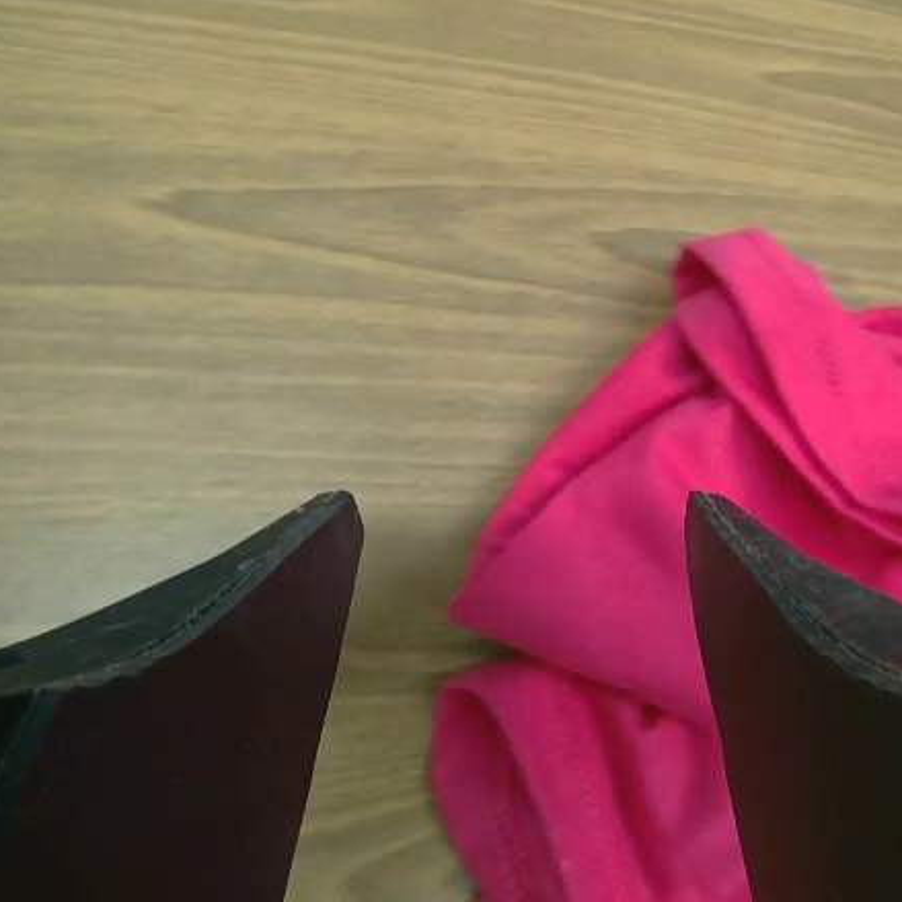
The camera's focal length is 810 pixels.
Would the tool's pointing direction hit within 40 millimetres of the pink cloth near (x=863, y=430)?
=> no
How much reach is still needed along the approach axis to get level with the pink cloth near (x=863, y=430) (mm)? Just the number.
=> 40
